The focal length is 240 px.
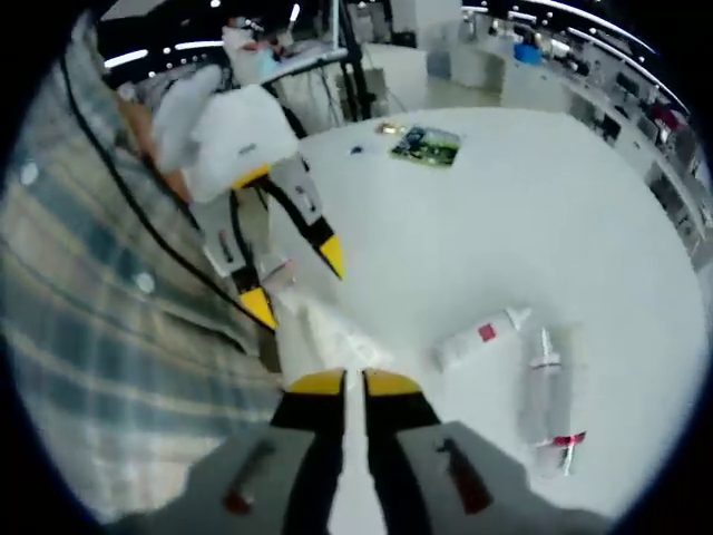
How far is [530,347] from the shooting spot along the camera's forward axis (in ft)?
0.589

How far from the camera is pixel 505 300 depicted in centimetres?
21.8

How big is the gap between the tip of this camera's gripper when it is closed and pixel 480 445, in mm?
88

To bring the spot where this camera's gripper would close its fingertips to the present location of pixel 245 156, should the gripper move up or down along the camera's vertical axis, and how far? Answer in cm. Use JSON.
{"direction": "up", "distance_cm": 10.7}

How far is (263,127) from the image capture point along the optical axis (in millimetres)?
93

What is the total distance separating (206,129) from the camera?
3.08 inches

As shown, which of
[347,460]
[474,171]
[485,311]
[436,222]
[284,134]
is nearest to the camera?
[284,134]

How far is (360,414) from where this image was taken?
0.613 feet

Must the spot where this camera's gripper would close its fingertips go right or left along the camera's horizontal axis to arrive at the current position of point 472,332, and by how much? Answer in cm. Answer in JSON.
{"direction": "right", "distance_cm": 9.3}

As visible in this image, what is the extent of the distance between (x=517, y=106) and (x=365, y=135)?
2.756 m

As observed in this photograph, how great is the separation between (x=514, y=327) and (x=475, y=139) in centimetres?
39.6

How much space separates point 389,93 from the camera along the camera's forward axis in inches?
61.64

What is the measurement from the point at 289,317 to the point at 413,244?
170 millimetres

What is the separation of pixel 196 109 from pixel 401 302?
0.237m

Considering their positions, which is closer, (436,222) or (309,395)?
(309,395)

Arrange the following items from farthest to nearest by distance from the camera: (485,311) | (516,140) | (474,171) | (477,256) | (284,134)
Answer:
(516,140) > (474,171) > (477,256) > (485,311) > (284,134)

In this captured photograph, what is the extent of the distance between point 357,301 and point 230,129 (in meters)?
0.204

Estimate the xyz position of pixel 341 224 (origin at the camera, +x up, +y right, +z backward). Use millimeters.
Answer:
(56, -20, -314)

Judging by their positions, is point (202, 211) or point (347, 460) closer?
point (202, 211)

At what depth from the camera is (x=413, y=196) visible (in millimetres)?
320

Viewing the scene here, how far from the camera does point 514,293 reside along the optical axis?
219 mm

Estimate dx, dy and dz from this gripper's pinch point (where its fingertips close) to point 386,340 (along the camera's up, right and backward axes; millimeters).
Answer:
(-19, 18, -94)

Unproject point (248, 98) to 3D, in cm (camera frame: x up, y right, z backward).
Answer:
(8.6, -5.5, -8.7)

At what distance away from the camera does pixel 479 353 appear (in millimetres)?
175

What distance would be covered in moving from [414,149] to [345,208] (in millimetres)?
189

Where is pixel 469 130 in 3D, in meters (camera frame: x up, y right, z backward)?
(0.301, 0.252, -0.412)

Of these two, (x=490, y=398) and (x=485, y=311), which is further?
(x=485, y=311)
